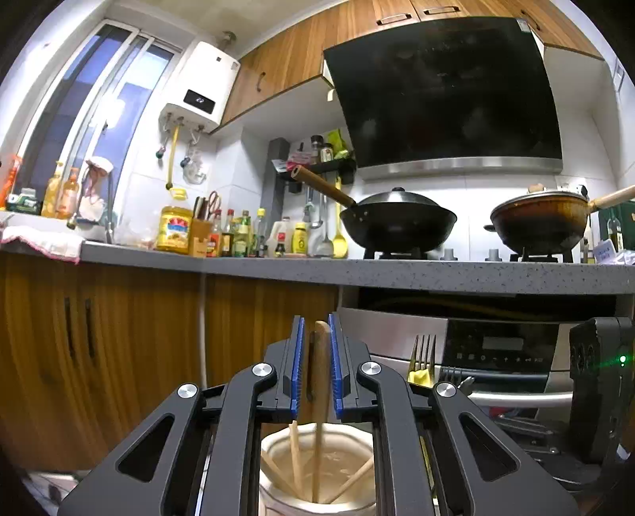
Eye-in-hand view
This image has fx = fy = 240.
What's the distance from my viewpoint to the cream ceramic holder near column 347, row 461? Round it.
Estimated at 13 cm.
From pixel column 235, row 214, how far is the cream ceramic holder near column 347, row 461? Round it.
Roughly 117 cm in a straight line.
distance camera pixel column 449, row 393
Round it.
6 cm.
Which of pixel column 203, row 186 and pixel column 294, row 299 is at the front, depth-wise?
It looks like pixel column 294, row 299 is nearer.
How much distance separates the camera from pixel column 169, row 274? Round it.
Its depth is about 62 cm.
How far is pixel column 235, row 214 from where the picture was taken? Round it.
Maybe 116 cm.
